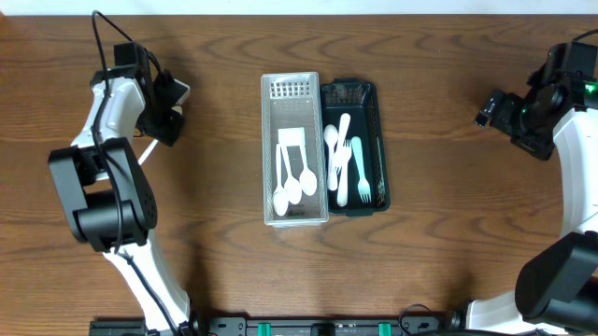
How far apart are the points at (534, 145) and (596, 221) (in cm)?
30.1
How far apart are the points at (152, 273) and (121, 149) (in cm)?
18.9
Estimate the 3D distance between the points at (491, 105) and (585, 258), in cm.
37.5
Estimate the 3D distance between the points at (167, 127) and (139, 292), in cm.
35.8
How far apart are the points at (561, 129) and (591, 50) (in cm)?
14.8
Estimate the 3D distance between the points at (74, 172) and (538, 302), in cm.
54.1
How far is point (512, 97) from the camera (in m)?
0.711
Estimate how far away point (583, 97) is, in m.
0.523
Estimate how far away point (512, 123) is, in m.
0.701
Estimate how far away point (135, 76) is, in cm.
66.6
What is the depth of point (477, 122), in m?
0.737
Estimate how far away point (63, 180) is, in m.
0.505
